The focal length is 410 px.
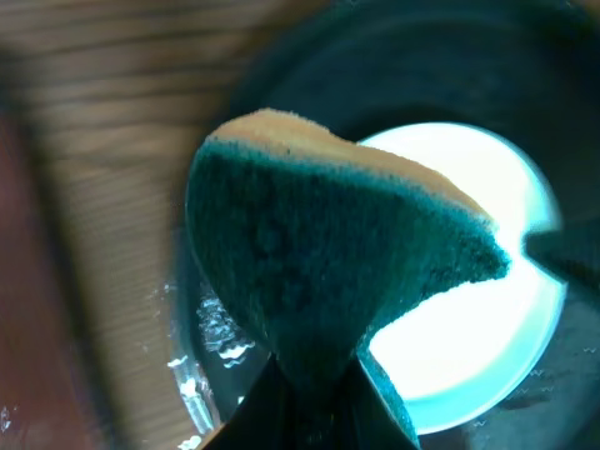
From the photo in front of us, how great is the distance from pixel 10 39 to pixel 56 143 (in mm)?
52

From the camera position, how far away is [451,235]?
84 mm

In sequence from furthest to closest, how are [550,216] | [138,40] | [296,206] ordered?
1. [550,216]
2. [138,40]
3. [296,206]

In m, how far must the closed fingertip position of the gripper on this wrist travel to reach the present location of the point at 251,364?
0.150

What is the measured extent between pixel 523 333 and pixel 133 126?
278 mm

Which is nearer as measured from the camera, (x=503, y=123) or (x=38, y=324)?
(x=38, y=324)

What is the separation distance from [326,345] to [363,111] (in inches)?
7.11

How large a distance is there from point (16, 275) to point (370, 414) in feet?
0.694

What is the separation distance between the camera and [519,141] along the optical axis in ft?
0.845

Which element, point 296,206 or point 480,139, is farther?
point 480,139

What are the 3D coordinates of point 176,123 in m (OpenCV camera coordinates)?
(-0.066, -0.054, 0.219)

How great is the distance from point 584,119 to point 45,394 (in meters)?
0.369

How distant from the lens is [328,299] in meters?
0.077

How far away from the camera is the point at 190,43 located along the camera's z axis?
0.708 ft

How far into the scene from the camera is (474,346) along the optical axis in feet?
0.881

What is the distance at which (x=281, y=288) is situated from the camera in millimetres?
77

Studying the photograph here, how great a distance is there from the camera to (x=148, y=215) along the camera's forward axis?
222mm

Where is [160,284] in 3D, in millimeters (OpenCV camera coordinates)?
(-77, 33, 228)

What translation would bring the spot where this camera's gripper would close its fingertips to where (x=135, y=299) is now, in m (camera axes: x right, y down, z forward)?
(-0.092, 0.007, 0.129)

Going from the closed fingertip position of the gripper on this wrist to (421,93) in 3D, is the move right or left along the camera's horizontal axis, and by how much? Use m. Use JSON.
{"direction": "right", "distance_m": 0.070}

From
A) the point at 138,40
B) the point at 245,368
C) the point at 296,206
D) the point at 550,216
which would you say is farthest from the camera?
the point at 550,216

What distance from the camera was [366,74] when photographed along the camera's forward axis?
229 millimetres

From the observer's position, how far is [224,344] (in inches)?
9.02

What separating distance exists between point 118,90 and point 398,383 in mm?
237

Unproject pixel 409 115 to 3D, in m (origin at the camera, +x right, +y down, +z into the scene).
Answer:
(0.065, -0.065, 0.239)

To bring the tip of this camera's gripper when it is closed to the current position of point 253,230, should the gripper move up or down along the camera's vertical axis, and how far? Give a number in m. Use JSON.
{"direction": "up", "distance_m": 0.033}
